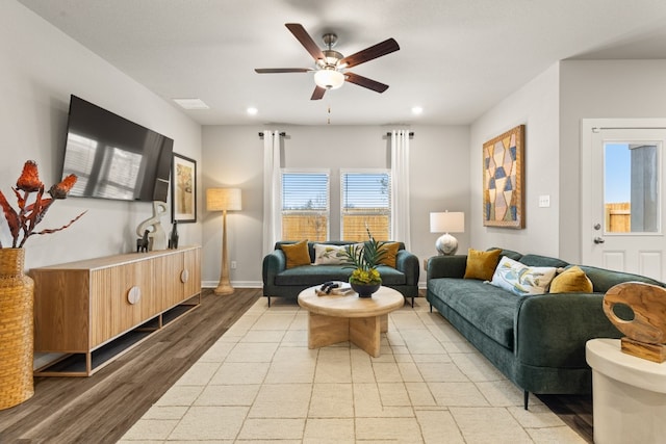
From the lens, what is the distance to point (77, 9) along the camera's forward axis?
2430 millimetres

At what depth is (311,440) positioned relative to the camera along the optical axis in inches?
66.7

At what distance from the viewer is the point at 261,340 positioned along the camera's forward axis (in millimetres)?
3094

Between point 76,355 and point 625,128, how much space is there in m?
5.50

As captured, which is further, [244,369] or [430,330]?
[430,330]

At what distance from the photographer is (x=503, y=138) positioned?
425 centimetres

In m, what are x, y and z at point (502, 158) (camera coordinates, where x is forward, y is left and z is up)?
(4.29, -2.22, 0.83)

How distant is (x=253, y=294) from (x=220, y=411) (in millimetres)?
3013

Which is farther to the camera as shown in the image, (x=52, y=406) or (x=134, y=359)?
(x=134, y=359)

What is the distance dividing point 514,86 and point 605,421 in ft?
11.6

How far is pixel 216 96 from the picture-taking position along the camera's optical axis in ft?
13.5

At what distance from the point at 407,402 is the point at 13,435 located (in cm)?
221

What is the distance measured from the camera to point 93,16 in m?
2.51

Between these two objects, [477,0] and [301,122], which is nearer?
[477,0]

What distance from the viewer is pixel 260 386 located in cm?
225

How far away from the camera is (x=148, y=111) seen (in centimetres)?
397

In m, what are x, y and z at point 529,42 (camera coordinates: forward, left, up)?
(2.86, -1.72, 1.58)

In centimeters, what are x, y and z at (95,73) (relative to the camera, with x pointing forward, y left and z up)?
(309, 225, 141)

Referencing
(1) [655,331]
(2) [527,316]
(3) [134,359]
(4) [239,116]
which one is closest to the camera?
(1) [655,331]

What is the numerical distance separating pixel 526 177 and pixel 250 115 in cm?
383

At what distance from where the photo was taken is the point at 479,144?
5.09m

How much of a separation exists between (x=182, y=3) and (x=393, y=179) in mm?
3743

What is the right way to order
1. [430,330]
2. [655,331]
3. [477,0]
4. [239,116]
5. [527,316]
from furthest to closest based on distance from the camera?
[239,116] → [430,330] → [477,0] → [527,316] → [655,331]
